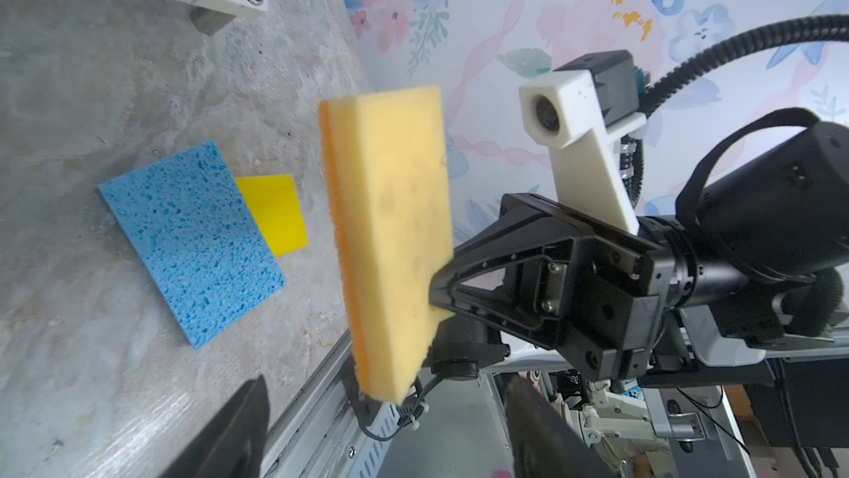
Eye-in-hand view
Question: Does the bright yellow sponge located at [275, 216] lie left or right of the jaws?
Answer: left

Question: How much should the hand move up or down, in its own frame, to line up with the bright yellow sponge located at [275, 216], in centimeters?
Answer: 7.8 centimeters down

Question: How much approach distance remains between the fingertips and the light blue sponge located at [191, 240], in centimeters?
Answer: 15.3 centimeters

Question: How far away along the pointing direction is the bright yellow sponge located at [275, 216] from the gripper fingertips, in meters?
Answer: 0.224 meters

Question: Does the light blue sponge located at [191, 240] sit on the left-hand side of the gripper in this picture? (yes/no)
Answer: yes

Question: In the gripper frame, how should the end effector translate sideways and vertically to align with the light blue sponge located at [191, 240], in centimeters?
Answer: 13.6 centimeters left; 5.4 centimeters down

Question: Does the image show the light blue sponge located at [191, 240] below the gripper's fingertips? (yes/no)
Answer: no

